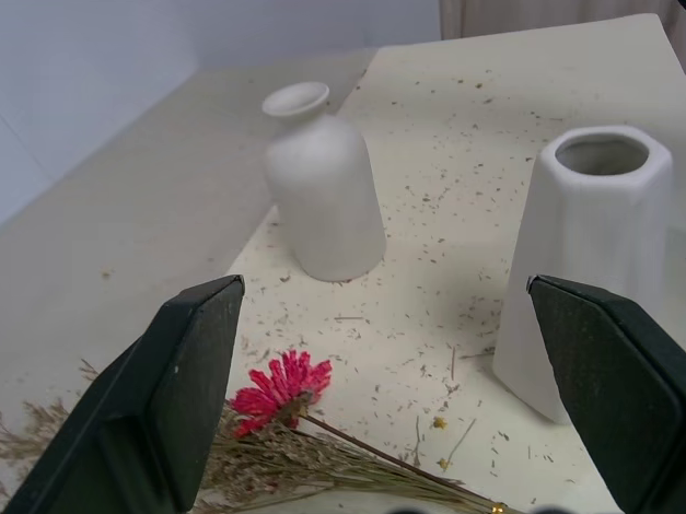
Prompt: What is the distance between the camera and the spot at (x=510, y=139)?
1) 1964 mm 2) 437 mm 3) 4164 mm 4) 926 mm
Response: 2

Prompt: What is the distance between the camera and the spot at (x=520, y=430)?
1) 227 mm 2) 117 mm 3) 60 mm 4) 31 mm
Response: 1

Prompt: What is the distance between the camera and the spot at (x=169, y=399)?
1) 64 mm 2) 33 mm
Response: 1

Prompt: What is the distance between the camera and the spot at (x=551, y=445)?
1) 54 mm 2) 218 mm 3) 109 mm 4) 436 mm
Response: 2

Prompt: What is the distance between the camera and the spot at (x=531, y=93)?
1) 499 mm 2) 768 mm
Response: 1

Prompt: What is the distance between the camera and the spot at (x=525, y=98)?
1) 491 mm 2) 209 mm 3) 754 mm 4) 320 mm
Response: 1

